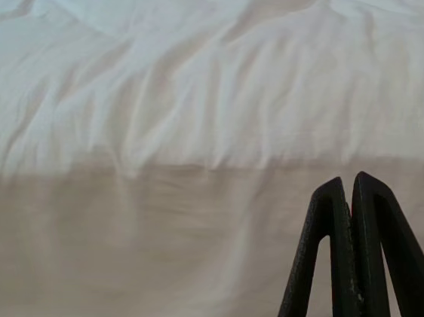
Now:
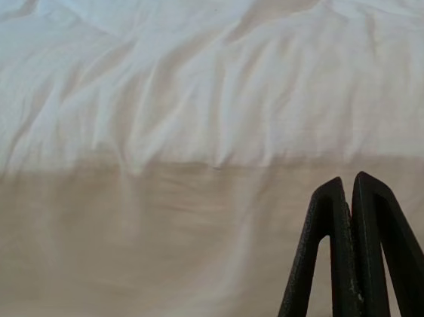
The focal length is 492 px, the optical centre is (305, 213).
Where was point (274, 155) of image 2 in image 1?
[272, 157]
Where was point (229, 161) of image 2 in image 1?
[226, 163]
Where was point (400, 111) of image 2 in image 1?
[399, 111]
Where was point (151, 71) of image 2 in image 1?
[147, 72]
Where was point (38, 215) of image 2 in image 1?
[35, 218]
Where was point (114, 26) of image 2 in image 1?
[110, 27]
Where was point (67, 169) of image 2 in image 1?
[63, 172]
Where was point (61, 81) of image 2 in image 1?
[56, 83]
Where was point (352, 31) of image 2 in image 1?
[350, 30]
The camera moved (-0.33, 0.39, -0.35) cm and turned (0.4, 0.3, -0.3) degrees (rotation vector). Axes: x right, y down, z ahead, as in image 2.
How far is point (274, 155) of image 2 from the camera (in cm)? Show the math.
Match in image 1: (272, 157)
Lens distortion: small
Without the rotation = (272, 157) rotated by (-0.4, -0.3, 0.3) degrees = (270, 160)
Parallax in y = 160 − 155 = 5 px, too small to triangulate
Estimated depth ≈ 35.0 cm
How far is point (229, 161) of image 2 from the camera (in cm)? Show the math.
Match in image 1: (226, 163)
Lens distortion: small
Without the rotation = (226, 163) rotated by (-0.4, -0.3, 0.3) degrees = (224, 166)
Parallax in x = 224 − 229 = -5 px, too small to triangulate
Estimated depth ≈ 35.2 cm
